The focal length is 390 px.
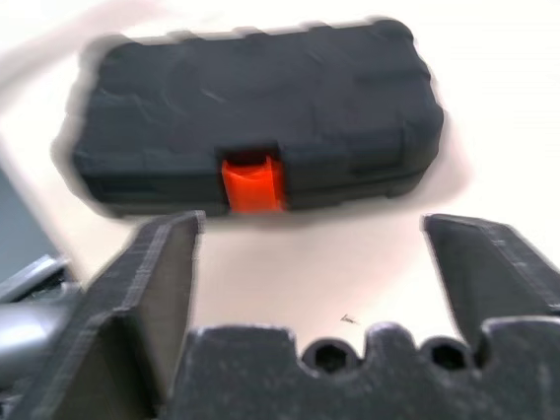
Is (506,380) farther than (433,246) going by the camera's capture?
No

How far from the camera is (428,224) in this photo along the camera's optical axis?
0.336ft

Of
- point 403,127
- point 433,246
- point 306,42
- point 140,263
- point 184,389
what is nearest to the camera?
point 184,389

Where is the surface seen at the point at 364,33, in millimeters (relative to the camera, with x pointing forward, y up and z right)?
(281, 128, 61)

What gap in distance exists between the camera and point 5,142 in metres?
0.331

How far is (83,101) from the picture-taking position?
0.864 ft

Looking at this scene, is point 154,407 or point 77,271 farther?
point 77,271

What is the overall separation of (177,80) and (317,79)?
94 mm

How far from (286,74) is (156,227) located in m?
0.200

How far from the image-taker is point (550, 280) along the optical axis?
6.3 centimetres

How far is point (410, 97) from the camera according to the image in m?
0.243

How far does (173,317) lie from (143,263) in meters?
0.013

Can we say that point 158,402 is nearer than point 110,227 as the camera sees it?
Yes

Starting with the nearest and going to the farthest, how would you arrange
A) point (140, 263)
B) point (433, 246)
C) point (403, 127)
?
point (140, 263) → point (433, 246) → point (403, 127)

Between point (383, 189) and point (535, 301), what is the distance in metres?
0.194

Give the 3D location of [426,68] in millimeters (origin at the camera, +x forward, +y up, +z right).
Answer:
(262, 96, 99)

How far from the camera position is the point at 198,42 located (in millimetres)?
285

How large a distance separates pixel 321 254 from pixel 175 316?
171 mm

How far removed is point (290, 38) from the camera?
0.278 metres

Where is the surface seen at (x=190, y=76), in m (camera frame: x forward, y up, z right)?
(0.265, 0.090, -0.060)

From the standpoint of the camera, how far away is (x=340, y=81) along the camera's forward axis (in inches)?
9.92

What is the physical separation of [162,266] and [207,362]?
27 millimetres

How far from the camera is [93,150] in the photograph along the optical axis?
24.0cm
